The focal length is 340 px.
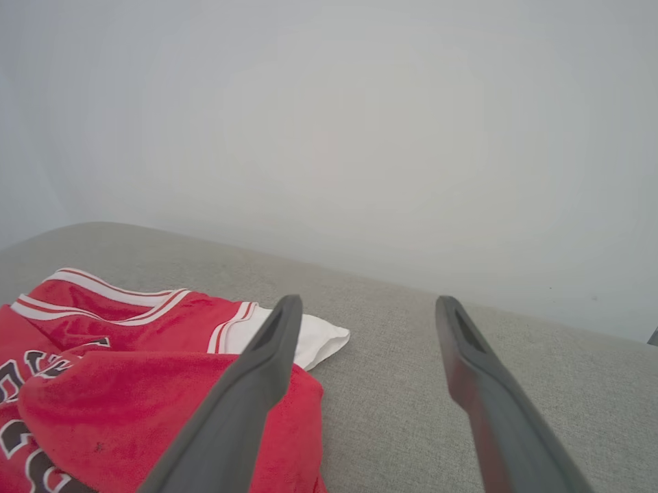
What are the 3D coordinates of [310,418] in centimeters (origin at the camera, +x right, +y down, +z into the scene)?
(-1.1, 10.7, 21.5)

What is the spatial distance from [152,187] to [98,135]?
14.9 centimetres

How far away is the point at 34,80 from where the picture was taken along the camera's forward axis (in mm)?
729

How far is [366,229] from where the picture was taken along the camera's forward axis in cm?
57.4

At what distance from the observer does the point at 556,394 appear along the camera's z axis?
26.5 cm

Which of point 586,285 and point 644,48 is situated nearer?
point 644,48

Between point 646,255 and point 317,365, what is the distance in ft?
1.52

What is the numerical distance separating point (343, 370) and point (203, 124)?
50.0 cm

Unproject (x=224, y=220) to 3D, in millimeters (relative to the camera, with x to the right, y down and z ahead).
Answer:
(-204, -52, 696)

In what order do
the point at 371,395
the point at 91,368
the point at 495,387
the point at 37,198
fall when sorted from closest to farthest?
the point at 495,387 → the point at 91,368 → the point at 371,395 → the point at 37,198

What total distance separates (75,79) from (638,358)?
97.6 cm

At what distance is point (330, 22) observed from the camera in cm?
44.1

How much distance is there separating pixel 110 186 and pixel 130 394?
28.77 inches

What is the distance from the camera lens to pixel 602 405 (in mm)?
254

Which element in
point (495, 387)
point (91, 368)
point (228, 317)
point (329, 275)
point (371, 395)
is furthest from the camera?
point (329, 275)

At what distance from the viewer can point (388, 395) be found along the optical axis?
0.27 meters

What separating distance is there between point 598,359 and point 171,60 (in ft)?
2.32

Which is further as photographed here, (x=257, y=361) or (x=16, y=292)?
(x=16, y=292)

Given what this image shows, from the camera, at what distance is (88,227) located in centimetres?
59.2

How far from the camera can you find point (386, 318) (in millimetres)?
353

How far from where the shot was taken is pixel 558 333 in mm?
338

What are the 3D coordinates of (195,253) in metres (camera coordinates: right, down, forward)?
(-0.183, 0.010, 0.493)

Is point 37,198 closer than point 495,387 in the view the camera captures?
No
